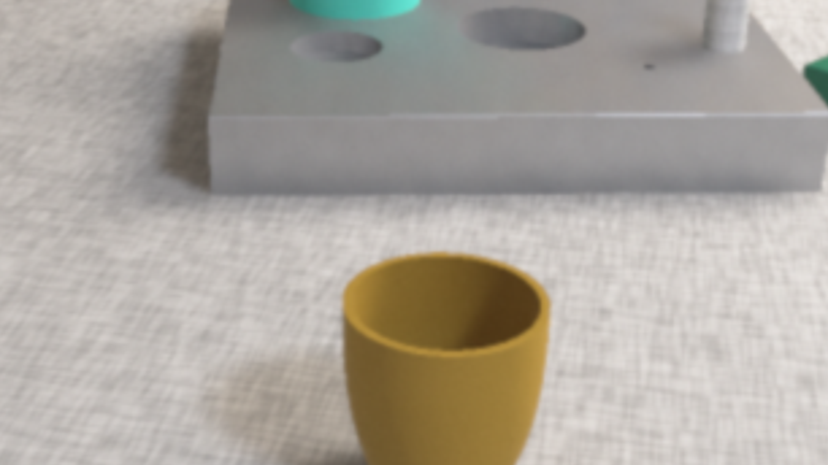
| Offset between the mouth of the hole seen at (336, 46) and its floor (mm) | 8 |
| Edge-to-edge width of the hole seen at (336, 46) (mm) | 33 |
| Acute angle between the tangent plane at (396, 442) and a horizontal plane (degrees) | 81 |
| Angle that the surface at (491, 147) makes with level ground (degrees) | 90 |
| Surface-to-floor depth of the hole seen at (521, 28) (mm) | 14 |
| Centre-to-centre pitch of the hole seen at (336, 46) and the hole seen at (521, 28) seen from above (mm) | 71 |
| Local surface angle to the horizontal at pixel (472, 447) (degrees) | 81 |
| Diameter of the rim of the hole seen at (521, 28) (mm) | 47 |
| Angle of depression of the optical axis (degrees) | 27 |
